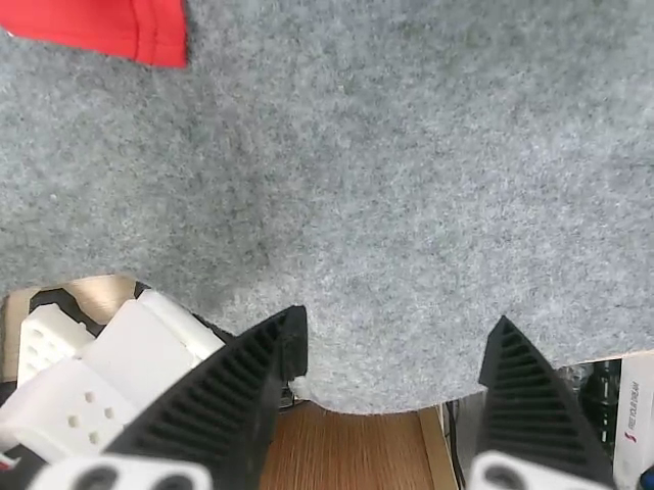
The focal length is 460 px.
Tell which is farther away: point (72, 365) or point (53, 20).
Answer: point (72, 365)
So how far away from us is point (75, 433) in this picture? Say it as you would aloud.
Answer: seventeen centimetres
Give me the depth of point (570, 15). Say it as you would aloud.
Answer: seventeen centimetres
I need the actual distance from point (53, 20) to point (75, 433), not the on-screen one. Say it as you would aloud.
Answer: fifteen centimetres
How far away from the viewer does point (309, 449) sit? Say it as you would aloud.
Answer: thirty-six centimetres
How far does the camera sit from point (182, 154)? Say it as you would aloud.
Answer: twenty centimetres
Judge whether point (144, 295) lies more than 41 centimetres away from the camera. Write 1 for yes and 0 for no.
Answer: 0
